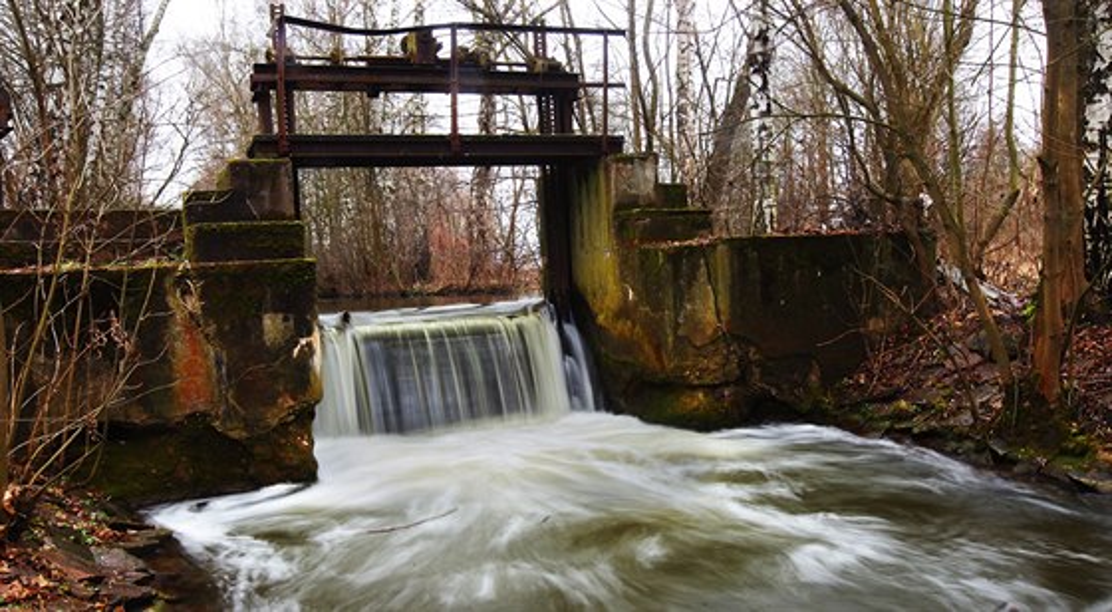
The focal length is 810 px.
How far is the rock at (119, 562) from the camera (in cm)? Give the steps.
Opposite edges: (90, 550), (148, 571)
Physical span: about 38.8 cm
Apparent span = sqrt((148 - 90)^2 + (571 - 550)^2) = 62 px
Depth = focal length * physical span / apparent span = 810 * 38.8 / 62 = 506.9 cm
